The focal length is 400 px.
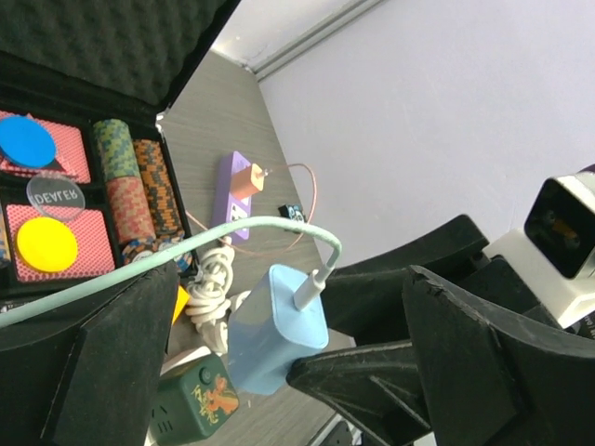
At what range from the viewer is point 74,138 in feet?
1.38

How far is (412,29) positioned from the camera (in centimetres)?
80.8

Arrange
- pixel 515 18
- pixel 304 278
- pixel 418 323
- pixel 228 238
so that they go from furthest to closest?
1. pixel 515 18
2. pixel 228 238
3. pixel 304 278
4. pixel 418 323

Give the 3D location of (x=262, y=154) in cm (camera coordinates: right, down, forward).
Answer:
(-6.9, -13.6, 80.2)

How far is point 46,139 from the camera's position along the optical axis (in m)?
0.38

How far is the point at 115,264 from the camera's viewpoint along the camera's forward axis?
396mm

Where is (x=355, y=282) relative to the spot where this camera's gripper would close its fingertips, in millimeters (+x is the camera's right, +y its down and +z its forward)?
(33, 13, 61)

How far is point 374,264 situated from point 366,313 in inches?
1.33

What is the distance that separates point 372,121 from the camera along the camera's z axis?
2.786 ft

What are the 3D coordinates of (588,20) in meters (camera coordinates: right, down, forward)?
(0.495, -0.343, 0.674)

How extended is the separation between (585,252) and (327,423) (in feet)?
1.81

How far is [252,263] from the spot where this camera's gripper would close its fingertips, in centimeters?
48.8

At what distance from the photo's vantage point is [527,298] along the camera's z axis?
0.20 metres

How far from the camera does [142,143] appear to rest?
467 millimetres

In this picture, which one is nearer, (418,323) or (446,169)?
(418,323)

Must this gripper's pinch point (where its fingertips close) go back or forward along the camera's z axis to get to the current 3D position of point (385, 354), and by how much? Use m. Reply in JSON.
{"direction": "forward", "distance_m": 0.025}

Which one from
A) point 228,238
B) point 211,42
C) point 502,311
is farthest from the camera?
point 228,238

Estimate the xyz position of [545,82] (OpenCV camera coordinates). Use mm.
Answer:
(440, -250, 705)

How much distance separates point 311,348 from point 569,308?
13.2 cm

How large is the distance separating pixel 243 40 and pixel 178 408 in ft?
2.42

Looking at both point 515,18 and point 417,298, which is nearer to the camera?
point 417,298

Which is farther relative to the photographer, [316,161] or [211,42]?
[316,161]

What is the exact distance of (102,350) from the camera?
9.1 cm

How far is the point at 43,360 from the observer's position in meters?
0.07

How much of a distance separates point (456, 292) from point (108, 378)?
3.61 inches

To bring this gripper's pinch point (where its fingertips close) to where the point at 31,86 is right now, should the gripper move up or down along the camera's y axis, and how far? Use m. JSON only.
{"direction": "up", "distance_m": 0.147}

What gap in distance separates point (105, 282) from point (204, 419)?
259mm
